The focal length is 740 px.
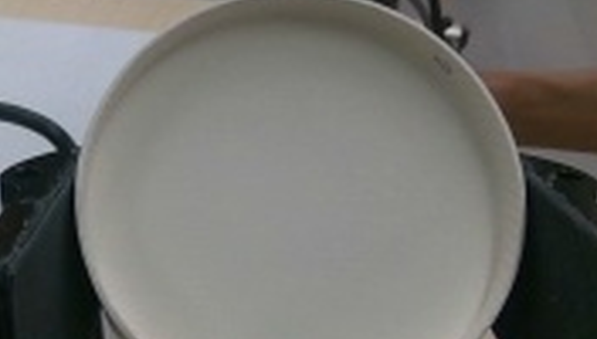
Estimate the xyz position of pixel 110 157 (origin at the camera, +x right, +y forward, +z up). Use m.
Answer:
(-0.024, 0.090, 0.001)

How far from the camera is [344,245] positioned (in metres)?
0.092

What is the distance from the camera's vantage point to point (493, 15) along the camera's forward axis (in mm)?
2482

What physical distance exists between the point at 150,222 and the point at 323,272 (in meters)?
0.022

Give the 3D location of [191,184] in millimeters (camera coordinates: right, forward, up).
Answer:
(-14, 92, -2)

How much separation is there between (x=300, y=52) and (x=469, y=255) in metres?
0.034

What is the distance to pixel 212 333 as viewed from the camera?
0.282 feet

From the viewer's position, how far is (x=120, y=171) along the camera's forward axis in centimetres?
9.0

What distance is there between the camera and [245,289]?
8.9cm

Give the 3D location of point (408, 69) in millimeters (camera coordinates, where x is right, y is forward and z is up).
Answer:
(14, 99, 13)

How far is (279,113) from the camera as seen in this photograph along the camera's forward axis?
9.6cm

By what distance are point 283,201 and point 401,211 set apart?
15 mm

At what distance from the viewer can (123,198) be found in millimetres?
89

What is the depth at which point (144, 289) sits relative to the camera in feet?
0.284

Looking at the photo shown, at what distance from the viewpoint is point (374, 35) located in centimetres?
9.8

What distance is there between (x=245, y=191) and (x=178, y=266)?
0.013 m

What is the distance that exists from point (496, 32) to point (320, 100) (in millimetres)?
2399
